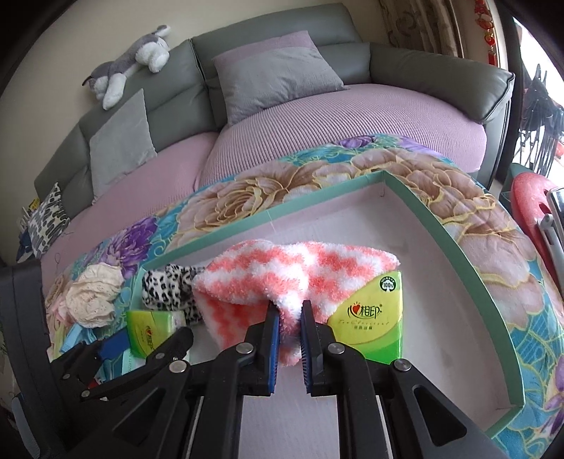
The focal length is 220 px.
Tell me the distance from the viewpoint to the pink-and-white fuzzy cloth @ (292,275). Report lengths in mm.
123 millimeters
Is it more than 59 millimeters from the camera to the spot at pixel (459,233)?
Yes
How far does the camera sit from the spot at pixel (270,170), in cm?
31.8 centimeters
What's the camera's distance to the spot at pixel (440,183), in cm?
19.1 centimeters
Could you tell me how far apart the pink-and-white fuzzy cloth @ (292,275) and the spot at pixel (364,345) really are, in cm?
5.8 centimeters
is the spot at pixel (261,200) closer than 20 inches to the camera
Yes
